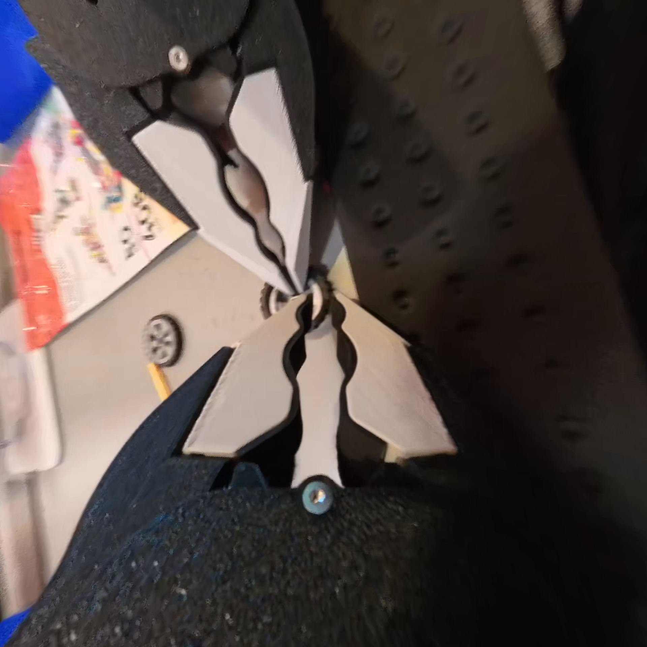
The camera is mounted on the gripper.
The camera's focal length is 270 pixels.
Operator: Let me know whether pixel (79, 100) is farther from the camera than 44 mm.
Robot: Yes.
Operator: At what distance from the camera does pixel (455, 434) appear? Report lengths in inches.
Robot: Pixel (455, 434) sits about 2.6 in away.
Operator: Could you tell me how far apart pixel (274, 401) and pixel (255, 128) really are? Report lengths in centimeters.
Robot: I'd say 11.0 cm.
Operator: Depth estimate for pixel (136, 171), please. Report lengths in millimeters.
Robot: Pixel (136, 171) sits about 114 mm away.
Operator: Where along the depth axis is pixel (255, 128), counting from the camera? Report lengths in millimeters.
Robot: It's 113 mm away.
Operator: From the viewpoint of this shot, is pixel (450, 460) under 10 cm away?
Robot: Yes.
